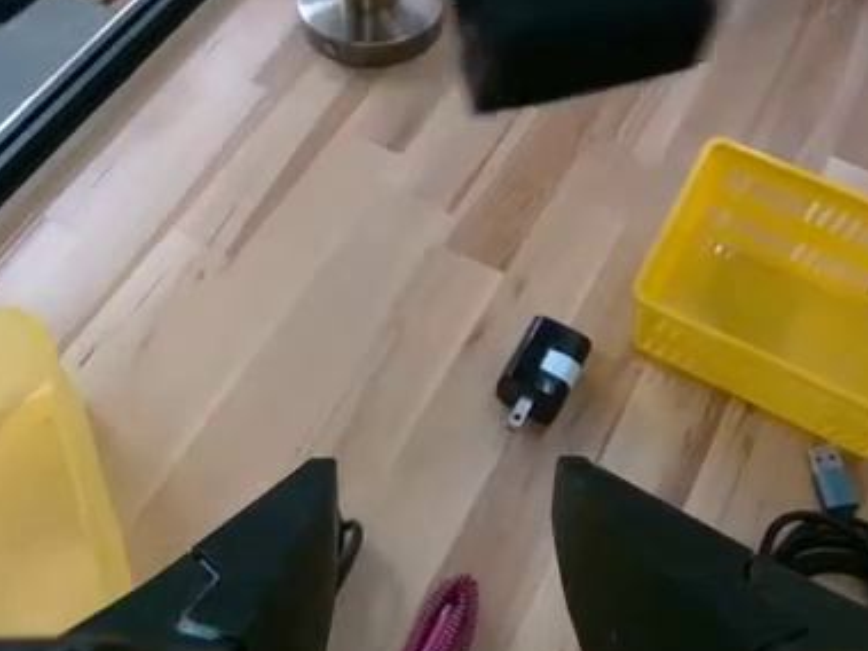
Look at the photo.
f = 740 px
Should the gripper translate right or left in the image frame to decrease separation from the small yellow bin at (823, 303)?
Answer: right
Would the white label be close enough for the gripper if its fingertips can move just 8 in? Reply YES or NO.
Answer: NO
